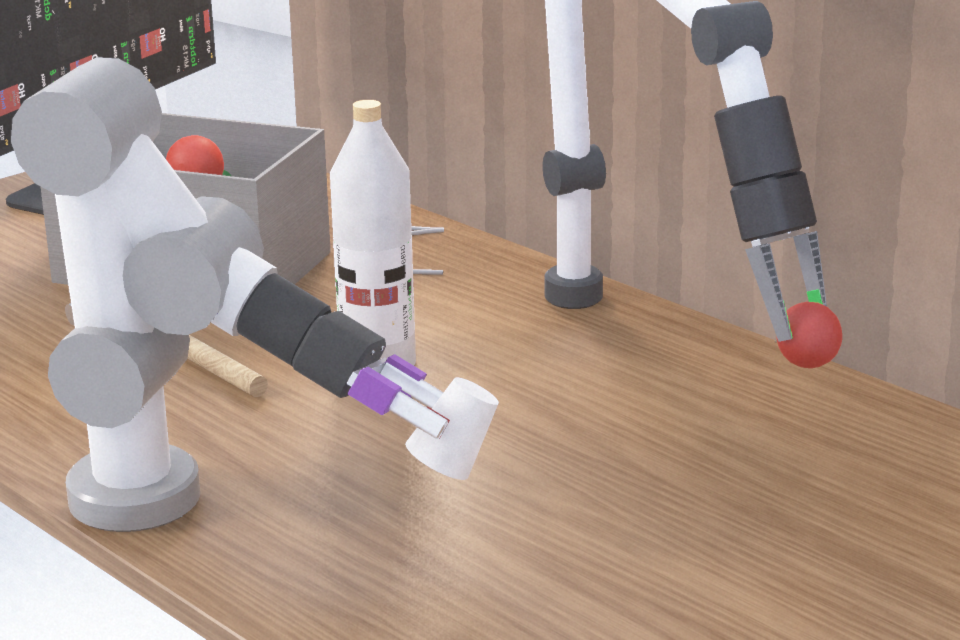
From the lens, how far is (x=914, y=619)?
68.29 inches

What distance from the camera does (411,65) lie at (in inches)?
116.01

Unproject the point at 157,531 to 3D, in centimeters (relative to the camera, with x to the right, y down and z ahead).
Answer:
(-31.6, 20.7, 190.0)

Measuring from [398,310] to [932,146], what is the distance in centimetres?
66.3

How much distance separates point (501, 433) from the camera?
207.5 centimetres

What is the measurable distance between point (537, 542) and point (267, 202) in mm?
676

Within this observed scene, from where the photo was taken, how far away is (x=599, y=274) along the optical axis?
2.378 metres

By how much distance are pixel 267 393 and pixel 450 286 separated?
0.357 metres

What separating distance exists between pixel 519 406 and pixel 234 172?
0.624 m

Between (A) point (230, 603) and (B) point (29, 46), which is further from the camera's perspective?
(B) point (29, 46)

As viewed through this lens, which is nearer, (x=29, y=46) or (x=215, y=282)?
(x=215, y=282)

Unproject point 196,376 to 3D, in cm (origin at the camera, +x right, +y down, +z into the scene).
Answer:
(-32.4, 6.5, 221.7)

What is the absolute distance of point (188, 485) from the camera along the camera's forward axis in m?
1.919

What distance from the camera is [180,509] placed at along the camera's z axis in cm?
191.5

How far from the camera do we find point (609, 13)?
2.609 m

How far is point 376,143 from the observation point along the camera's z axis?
2.114m

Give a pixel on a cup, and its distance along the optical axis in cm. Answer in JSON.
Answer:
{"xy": [459, 431], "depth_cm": 179.0}

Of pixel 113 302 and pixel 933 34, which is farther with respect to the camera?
pixel 933 34
